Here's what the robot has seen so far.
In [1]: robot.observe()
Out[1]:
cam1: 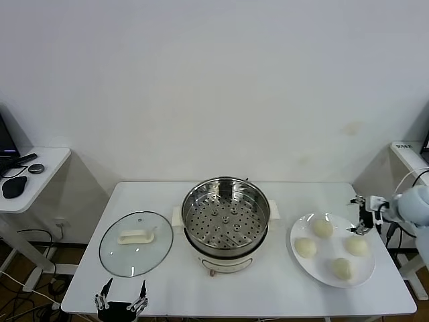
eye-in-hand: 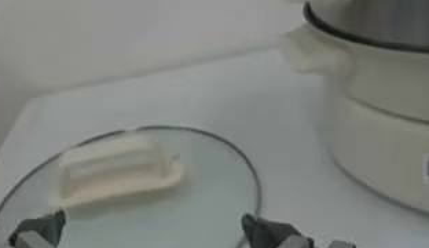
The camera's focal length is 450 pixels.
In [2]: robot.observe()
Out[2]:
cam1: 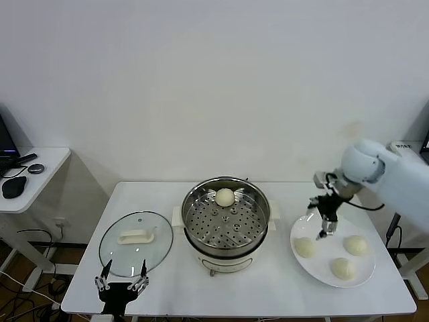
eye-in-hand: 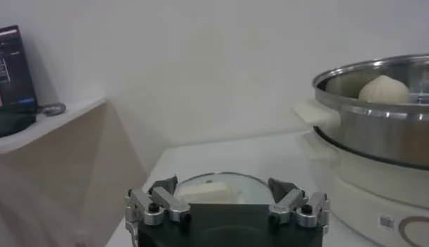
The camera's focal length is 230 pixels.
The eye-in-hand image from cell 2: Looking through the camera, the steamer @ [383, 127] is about 0.258 m away.
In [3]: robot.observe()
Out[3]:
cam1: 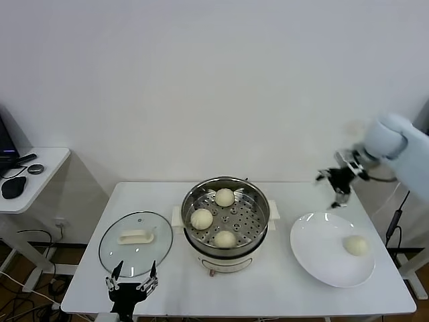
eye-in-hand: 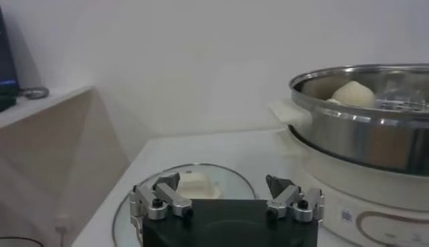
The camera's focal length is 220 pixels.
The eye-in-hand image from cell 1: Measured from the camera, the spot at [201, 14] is 0.726 m away.
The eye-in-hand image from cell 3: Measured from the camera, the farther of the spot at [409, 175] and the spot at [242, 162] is the spot at [242, 162].
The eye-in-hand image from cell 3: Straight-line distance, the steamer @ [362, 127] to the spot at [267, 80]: 0.449 m.
